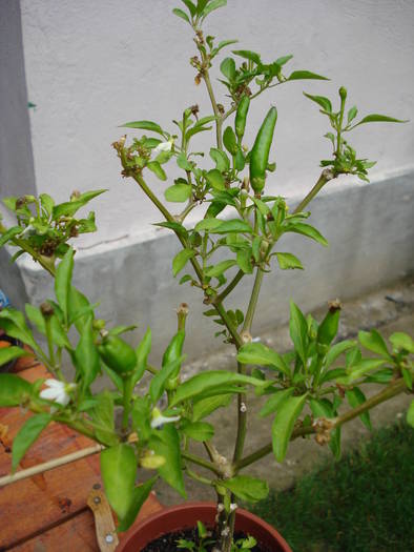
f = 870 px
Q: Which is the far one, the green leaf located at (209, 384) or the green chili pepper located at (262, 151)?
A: The green chili pepper.
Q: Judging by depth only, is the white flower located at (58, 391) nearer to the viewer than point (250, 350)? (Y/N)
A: Y
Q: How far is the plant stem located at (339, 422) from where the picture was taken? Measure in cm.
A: Roughly 57.6 centimeters.
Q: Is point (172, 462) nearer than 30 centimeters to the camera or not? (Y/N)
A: N
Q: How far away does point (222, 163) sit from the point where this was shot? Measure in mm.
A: Somewhere near 697 millimeters.
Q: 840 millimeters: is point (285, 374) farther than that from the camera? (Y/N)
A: N
